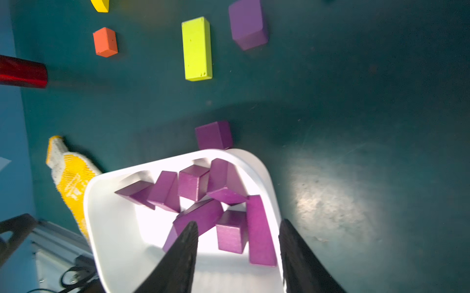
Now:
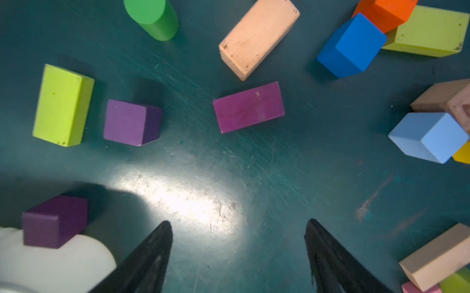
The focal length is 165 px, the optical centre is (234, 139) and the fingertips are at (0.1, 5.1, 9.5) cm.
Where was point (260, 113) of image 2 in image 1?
out of view
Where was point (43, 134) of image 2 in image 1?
[191, 74]
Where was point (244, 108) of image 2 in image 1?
out of view
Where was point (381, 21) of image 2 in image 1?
out of view
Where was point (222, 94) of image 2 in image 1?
out of view
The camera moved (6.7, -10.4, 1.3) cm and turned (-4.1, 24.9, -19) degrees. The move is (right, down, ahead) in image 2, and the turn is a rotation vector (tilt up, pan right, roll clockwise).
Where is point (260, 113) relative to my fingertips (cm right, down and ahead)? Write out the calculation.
Match in image 1: out of view, so can't triangulate
Estimated depth ≈ 14.4 cm
Right of the camera ≈ 2.3 cm
Down from the camera ≈ -2.1 cm
From the fingertips = (right, down, depth) - fingertips = (2.3, -2.1, 14.4) - (0.1, 5.1, 9.5) = (2.2, -7.2, 4.9) cm
Would the fingertips close on that exact spot? no
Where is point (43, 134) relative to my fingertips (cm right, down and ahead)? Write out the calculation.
Match in image 1: (191, 74)
Lens distortion: small
Without the rotation = (191, 74) rotated by (4.1, -24.9, 19) degrees = (132, 17)
Disparity in y = 17 - 134 = -117 px
Pixels from centre = 17 - 139 = -122 px
Depth = (focal length * move down - pixels from centre * move ahead) / disparity = (165 * (-10.4) - (-122) * 1.3) / (-117) = (-1716 - (-158.6)) / (-117) = -1557.4 / (-117) = 13.3 cm
Right of the camera = (x - centre x) * depth / focal length = (43 - 234) * 13.3 / 165 = -15.4 cm
Down from the camera = (y - centre y) * depth / focal length = (134 - 139) * 13.3 / 165 = -0.4 cm
From the fingertips = (right, down, depth) - fingertips = (-15.4, -0.4, 13.3) - (0.1, 5.1, 9.5) = (-15.5, -5.5, 3.8) cm
Would the fingertips close on that exact spot? no
